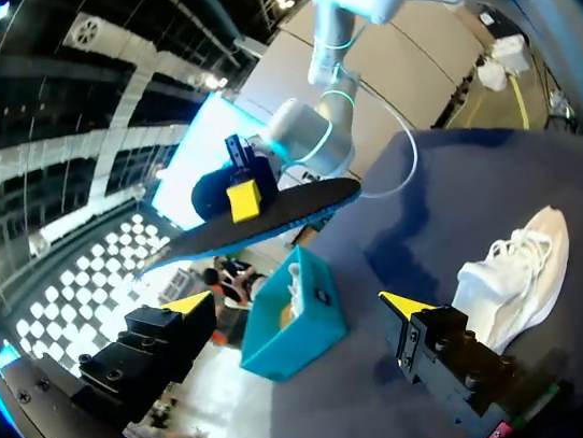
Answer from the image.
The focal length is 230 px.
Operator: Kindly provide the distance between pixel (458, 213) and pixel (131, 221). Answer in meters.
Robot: 8.34 m.
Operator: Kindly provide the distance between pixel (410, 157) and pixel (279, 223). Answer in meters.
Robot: 0.76 m.
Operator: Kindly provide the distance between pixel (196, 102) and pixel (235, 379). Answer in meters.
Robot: 7.66 m.
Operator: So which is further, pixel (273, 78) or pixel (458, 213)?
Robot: Pixel (273, 78).
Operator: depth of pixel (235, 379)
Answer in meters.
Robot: 2.63 m.
